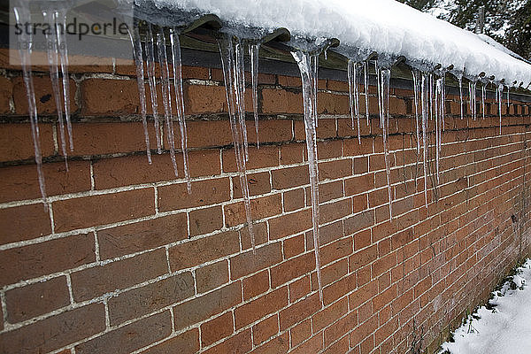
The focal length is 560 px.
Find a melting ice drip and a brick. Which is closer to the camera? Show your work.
Melting ice drip: pixel (311, 141), depth ≈ 159.4 cm
Brick: pixel (103, 209), depth ≈ 114.4 cm
Comparison: 114.4 < 159.4
Answer: brick
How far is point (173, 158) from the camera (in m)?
1.25
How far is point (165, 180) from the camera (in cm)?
124.4
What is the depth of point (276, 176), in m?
1.51
